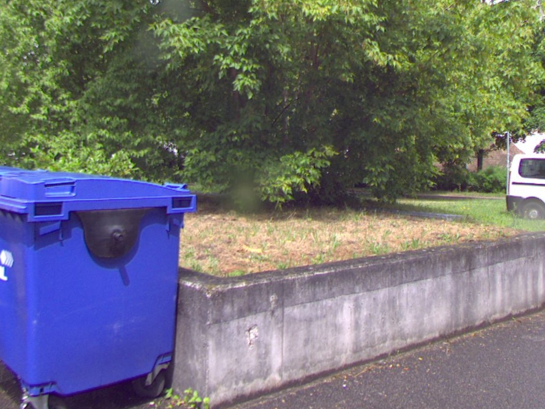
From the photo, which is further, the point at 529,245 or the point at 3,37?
the point at 3,37

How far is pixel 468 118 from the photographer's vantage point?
10216mm

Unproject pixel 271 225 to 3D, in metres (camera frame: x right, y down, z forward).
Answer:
(-0.01, 0.21, 6.21)

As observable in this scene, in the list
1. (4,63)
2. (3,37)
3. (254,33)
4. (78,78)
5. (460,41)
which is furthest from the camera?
(78,78)

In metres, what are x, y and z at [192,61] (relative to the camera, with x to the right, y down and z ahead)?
(-1.10, -1.89, 7.69)

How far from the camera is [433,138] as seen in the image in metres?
9.97

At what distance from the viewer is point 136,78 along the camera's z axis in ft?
25.1

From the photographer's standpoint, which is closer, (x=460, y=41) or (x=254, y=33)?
(x=254, y=33)

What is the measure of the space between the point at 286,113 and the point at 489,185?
2507cm

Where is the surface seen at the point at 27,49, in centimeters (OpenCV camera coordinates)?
(-366, -222, 822)

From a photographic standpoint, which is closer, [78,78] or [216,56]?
[216,56]

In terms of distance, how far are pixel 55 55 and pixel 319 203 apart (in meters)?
4.72

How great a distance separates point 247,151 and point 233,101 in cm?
92

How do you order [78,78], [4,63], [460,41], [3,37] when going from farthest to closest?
[78,78], [3,37], [4,63], [460,41]

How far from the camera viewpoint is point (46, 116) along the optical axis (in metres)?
7.97

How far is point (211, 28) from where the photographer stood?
6.33 meters

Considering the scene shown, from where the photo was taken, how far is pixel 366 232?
5.41 meters

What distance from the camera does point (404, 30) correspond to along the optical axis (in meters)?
7.74

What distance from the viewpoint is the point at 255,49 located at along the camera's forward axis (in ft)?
21.2

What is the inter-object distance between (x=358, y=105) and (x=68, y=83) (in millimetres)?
4605

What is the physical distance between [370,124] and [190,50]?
2.92 m

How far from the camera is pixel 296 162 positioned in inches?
282

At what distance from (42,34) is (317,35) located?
14.0 ft
